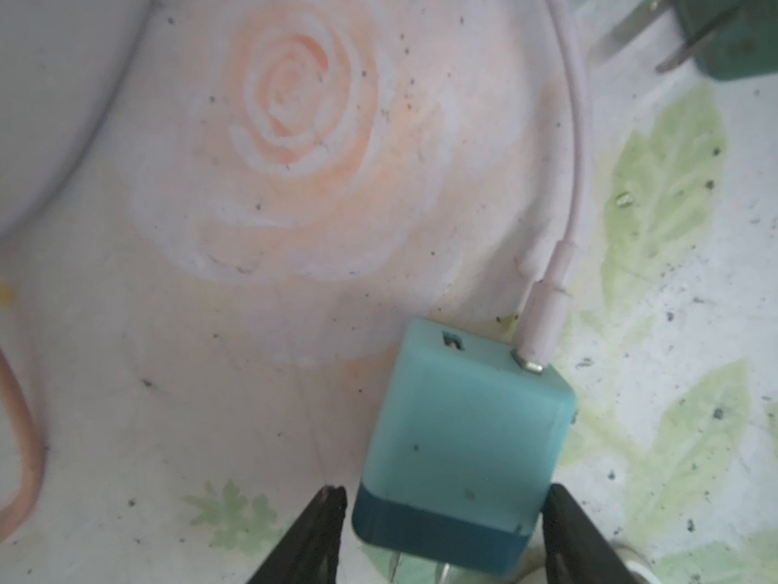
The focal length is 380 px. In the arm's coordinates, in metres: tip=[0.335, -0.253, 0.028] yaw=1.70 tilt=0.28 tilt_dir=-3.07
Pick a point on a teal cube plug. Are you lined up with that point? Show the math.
Teal cube plug: at (461, 437)
Where the gripper would land: (440, 512)
Offset right in the image ≈ 0.004 m
Offset up in the image ≈ 0.025 m
Image right, in the arm's axes = (cos(yaw), sin(yaw)) = (cos(1.70), sin(1.70)) = (-0.129, 0.992)
Image up, in the arm's axes = (-sin(yaw), cos(yaw)) = (-0.992, -0.129)
Move = offset right · image right + offset up · image up = 0.004 · (-0.129, 0.992) + 0.025 · (-0.992, -0.129) = (-0.025, 0.001) m
Target = tip + move = (0.335, -0.253) + (-0.025, 0.001) = (0.310, -0.252) m
Length of the move = √((-0.025)² + 0.001²) = 0.025 m
Lined up (within 0.02 m)? 0.025 ≥ 0.02, so no
